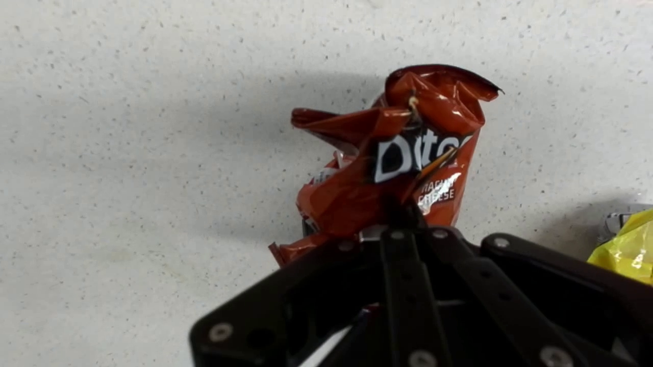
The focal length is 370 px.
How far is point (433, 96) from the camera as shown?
0.472 feet

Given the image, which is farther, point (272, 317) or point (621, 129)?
point (621, 129)

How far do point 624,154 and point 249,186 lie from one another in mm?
254

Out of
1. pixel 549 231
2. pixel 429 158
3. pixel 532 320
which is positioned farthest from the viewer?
pixel 549 231

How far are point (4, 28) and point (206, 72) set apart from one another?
0.420 ft

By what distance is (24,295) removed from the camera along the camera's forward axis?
31.5 centimetres

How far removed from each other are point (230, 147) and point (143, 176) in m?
0.069

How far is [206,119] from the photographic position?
0.822ft

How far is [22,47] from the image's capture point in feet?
0.782

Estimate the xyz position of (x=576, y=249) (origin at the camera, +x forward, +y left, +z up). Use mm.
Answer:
(276, -183, -49)

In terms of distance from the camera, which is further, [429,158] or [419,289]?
[429,158]

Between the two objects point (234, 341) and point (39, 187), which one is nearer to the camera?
point (234, 341)

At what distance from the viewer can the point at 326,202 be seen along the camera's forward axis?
150mm

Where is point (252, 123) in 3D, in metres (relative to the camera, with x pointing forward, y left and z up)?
(0.250, 0.051, 0.041)

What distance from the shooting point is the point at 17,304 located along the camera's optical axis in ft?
1.043

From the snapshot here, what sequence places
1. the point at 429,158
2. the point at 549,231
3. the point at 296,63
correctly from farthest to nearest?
the point at 549,231, the point at 296,63, the point at 429,158

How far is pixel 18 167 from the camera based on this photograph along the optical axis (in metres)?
0.271

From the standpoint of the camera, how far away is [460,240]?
0.127 metres

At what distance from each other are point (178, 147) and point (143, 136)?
0.024 meters

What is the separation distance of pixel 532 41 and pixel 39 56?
309mm

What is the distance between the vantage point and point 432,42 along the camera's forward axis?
0.227 metres

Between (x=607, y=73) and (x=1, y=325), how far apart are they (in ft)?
1.657

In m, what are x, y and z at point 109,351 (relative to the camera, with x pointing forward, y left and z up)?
(0.333, 0.195, -0.150)
